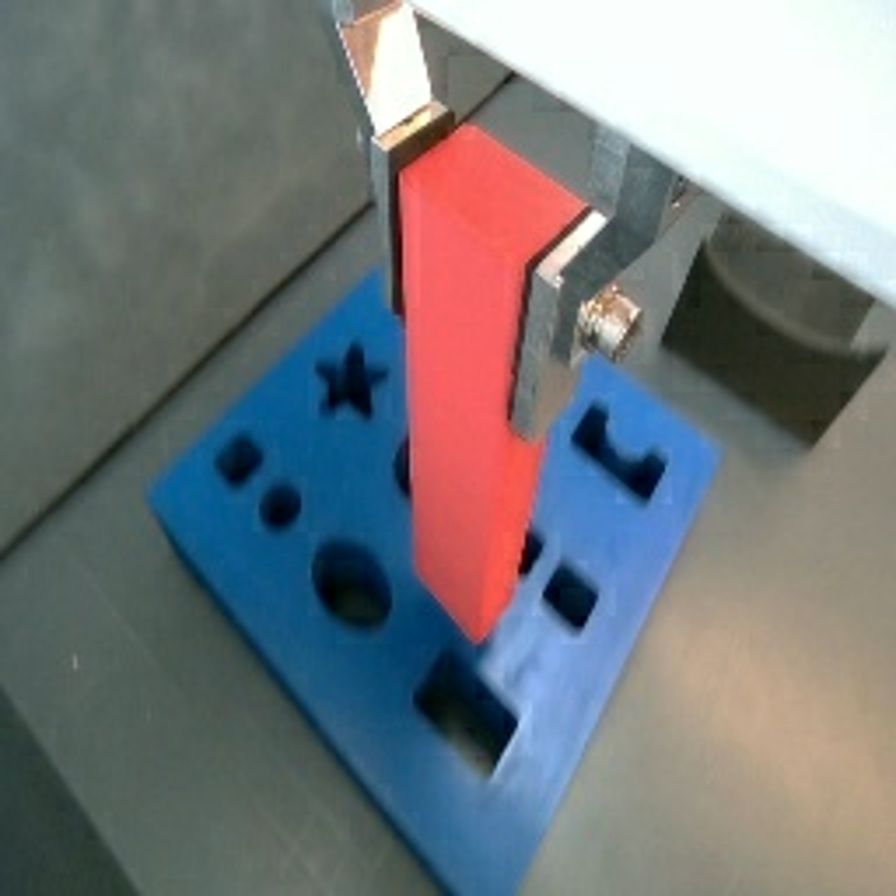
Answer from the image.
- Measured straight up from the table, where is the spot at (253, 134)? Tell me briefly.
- Its height is 6.5 cm.
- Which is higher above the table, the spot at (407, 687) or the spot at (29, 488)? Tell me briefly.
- It's the spot at (407, 687).
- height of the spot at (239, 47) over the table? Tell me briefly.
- It's 9.8 cm up.
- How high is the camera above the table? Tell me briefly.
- It's 29.9 cm up.
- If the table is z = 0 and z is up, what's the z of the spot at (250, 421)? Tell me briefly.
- It's 4.9 cm up.
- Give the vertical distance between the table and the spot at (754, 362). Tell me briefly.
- It's 2.7 cm up.
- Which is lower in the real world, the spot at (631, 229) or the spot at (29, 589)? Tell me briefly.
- The spot at (29, 589) is lower.
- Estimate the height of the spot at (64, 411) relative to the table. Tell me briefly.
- Its height is 2.7 cm.
